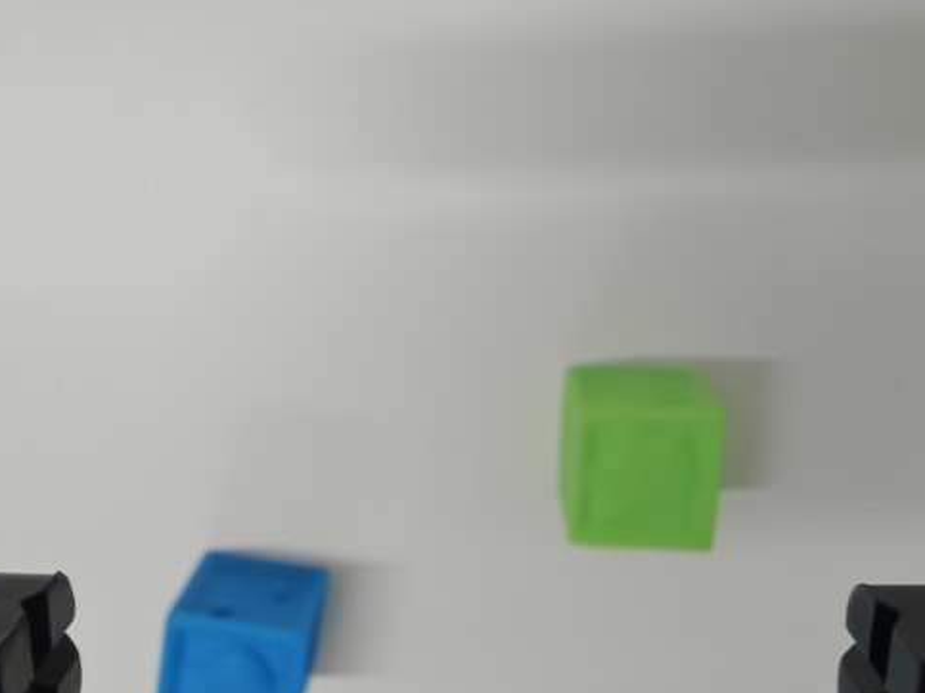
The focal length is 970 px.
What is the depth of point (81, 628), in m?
0.429
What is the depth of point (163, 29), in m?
0.362
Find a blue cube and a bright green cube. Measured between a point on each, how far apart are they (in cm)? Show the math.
Blue cube: pixel (246, 615), depth ≈ 38.2 cm
Bright green cube: pixel (642, 424), depth ≈ 35.3 cm
Difference across the image ≈ 17.0 cm
Depth difference = 38.2 - 35.3 = 2.9 cm
Total distance = sqrt(difference across the image^2 + depth difference^2) = sqrt(17.0^2 + 2.9^2) = 17.2 cm
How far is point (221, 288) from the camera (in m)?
0.387
